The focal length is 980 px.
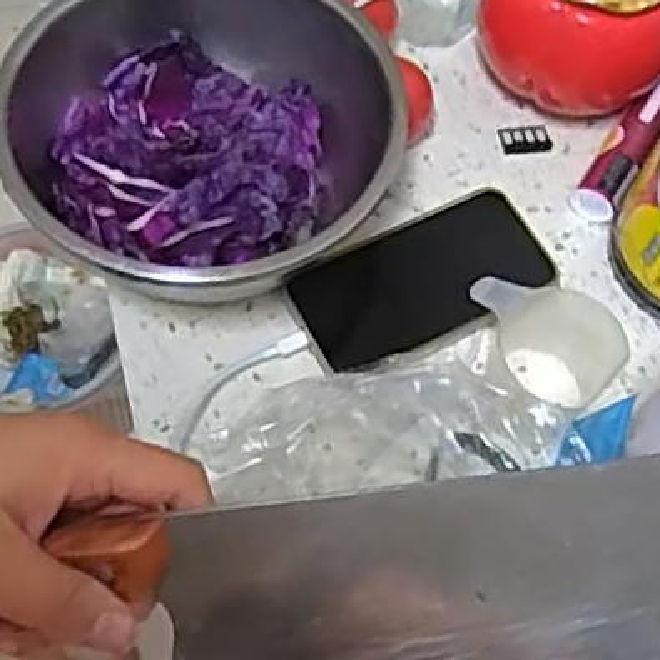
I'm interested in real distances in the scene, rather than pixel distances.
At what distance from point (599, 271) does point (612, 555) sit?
0.944 ft

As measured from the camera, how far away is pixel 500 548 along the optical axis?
0.332 m

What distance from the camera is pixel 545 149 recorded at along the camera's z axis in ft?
2.058

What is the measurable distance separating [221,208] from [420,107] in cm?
14.5

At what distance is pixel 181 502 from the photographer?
0.328m

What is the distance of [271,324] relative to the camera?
1.819 feet

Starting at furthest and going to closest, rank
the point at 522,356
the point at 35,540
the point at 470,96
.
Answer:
the point at 470,96
the point at 522,356
the point at 35,540

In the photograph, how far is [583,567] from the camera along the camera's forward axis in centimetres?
33.5

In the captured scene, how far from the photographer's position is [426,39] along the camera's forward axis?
671 mm

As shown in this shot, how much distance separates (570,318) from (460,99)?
6.90 inches

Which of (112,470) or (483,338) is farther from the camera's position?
(483,338)

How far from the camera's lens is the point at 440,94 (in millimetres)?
642

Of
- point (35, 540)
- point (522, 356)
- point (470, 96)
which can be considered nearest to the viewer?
point (35, 540)

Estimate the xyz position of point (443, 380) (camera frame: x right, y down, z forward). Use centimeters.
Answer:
(5.4, 2.3, 47.3)

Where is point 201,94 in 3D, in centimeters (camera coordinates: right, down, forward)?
(-7.8, -14.3, 58.5)

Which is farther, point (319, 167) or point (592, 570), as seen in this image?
point (319, 167)

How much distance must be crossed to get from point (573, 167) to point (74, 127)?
31.3 centimetres

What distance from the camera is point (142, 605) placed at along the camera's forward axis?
336mm

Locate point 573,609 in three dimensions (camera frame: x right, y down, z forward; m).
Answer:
(0.082, 0.093, 0.340)

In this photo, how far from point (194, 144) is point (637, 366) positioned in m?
0.293

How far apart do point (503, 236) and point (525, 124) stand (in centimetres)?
8.4

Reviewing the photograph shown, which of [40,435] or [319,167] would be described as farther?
[319,167]

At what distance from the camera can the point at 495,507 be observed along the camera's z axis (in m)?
0.327
